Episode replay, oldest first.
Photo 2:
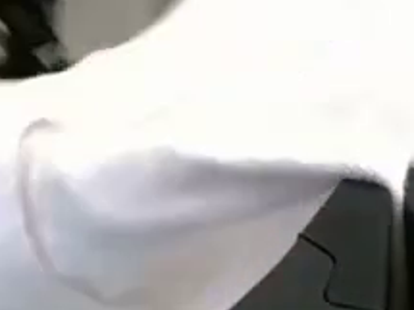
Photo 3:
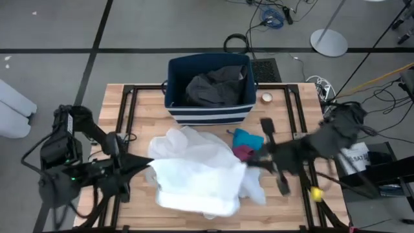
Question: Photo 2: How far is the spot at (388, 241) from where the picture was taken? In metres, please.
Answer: 0.075 m.

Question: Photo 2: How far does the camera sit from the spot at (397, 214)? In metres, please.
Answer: 0.086 m.

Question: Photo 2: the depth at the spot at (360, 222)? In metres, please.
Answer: 0.080 m.

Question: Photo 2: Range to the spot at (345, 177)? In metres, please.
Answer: 0.100 m.

